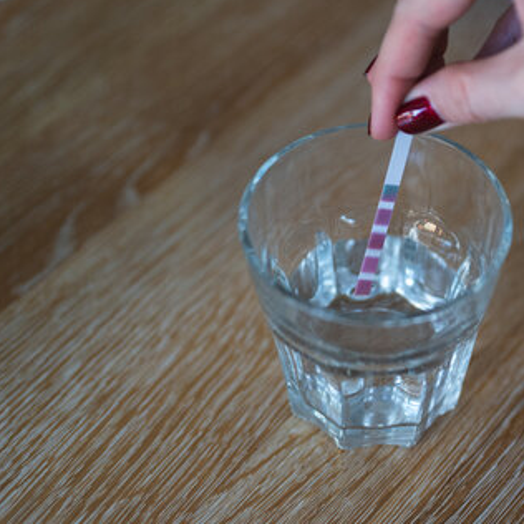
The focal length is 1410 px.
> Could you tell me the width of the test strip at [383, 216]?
5 millimeters
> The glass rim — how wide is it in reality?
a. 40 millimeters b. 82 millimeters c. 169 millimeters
b.
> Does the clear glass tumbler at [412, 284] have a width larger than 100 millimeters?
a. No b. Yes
a.
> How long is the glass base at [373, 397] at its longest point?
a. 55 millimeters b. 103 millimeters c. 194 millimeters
a.
